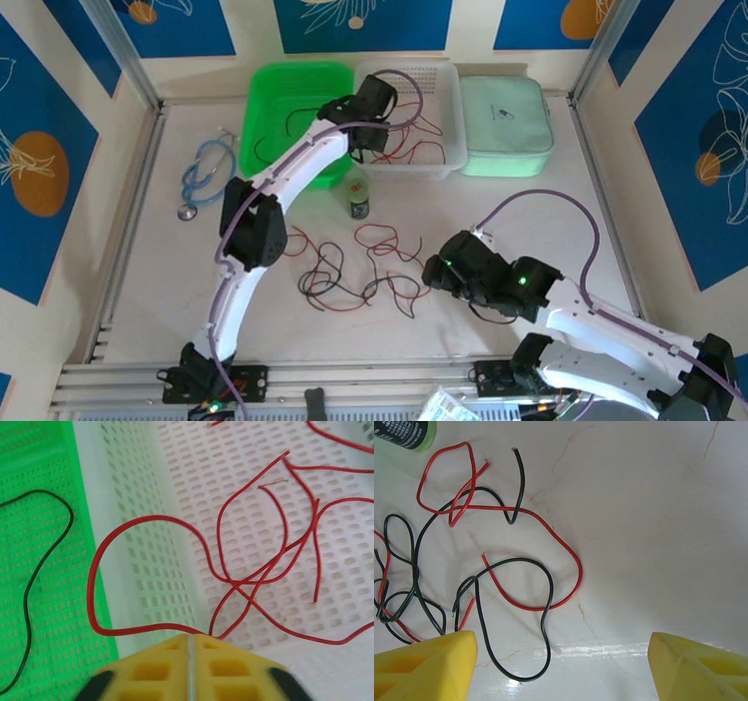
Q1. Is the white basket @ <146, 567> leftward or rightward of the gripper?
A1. left

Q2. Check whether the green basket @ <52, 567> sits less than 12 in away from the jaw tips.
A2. yes

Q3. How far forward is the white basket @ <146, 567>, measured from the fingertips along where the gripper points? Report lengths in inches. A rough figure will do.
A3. 3 in

